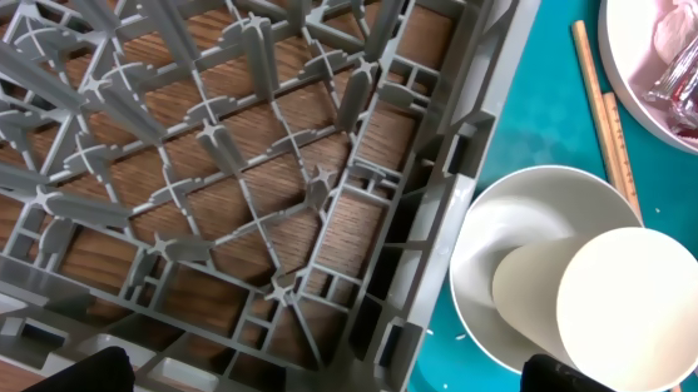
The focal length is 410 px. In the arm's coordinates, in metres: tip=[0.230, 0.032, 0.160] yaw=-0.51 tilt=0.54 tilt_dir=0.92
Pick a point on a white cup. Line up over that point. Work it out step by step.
White cup: pixel (604, 294)
Spot straight below the gripper: (305, 300)
Error right in the picture ≈ 0.133 m
Error up in the picture ≈ 0.010 m
Picture right, in the arm's axes = (cos(yaw), sin(yaw)) = (cos(-0.51), sin(-0.51)) = (0.873, -0.488)
Picture up, in the arm's axes = (-sin(yaw), cos(yaw)) = (0.488, 0.873)
Move = error right · picture right + error up · picture up = 0.133 · (0.873, -0.488) + 0.010 · (0.488, 0.873) = (0.121, -0.056) m
Goal = tip + move = (0.230, 0.032) + (0.121, -0.056) = (0.351, -0.024) m
Length of the move = √(0.121² + (-0.056)²) = 0.133 m
Lined up before the move (within 0.02 m)? 0.133 ≥ 0.02, so no
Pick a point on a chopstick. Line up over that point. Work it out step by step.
Chopstick: pixel (600, 100)
Spot straight below the gripper: (305, 300)
Error right in the picture ≈ 0.198 m
Error up in the picture ≈ 0.134 m
Picture right, in the arm's axes = (cos(yaw), sin(yaw)) = (cos(-0.51), sin(-0.51)) = (0.873, -0.488)
Picture up, in the arm's axes = (-sin(yaw), cos(yaw)) = (0.488, 0.873)
Move = error right · picture right + error up · picture up = 0.198 · (0.873, -0.488) + 0.134 · (0.488, 0.873) = (0.238, 0.020) m
Goal = tip + move = (0.230, 0.032) + (0.238, 0.020) = (0.468, 0.052) m
Length of the move = √(0.238² + 0.020²) = 0.239 m
Lined up before the move (within 0.02 m)? 0.239 ≥ 0.02, so no
